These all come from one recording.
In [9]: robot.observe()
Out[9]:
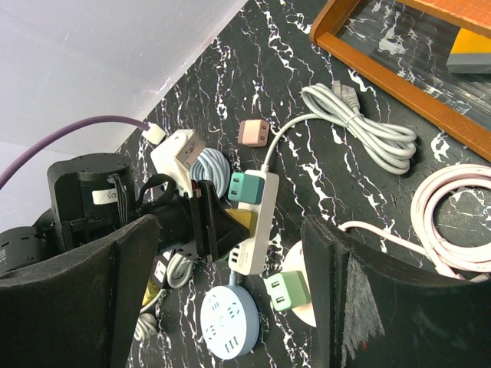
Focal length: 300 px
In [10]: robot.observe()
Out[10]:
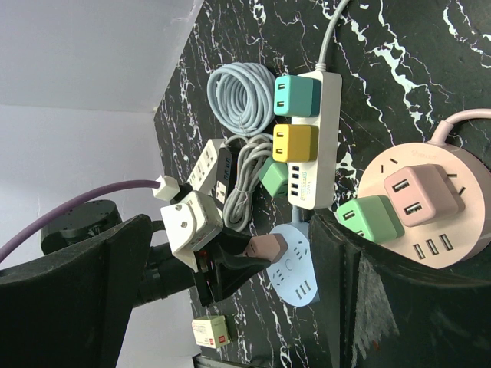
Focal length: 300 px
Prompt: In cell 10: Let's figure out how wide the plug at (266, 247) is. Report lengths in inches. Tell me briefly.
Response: 1.3 in

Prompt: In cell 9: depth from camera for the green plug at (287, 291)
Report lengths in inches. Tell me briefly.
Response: The camera is 13.5 in from the green plug at (287, 291).

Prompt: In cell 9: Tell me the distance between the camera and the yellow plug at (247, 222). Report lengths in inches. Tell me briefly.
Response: The camera is 16.6 in from the yellow plug at (247, 222).

